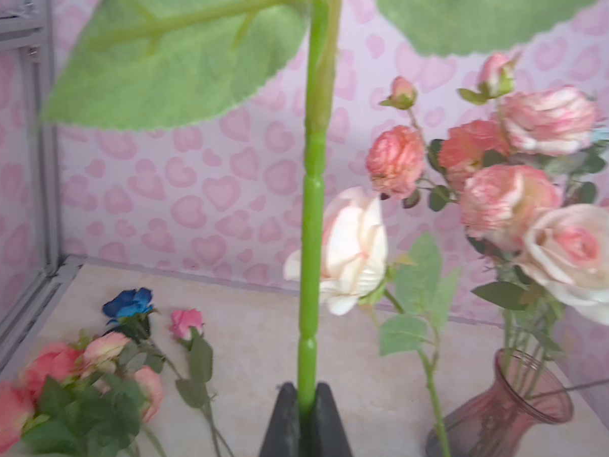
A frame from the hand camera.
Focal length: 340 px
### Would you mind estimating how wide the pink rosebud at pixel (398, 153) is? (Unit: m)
0.06 m

